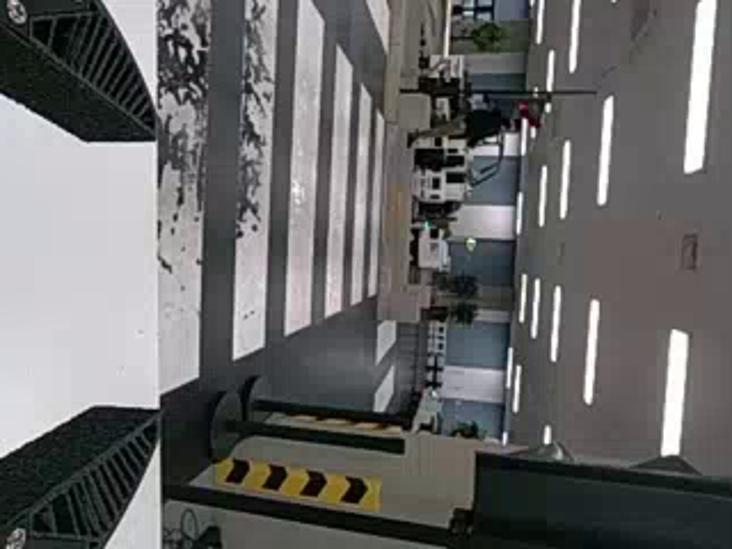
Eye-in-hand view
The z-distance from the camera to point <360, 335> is 5.59 meters.
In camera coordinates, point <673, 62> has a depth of 4.18 meters.
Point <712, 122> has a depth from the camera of 3.45 meters.
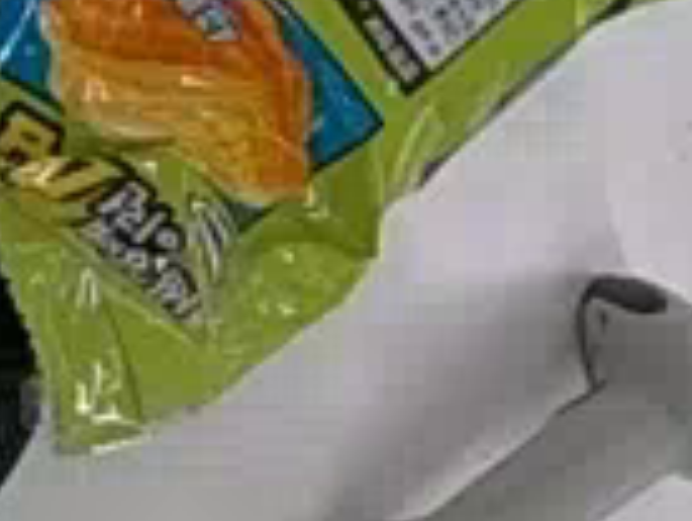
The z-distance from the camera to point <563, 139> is 0.41 meters.
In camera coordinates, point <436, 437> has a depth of 0.38 meters.
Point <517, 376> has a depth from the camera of 0.40 meters.
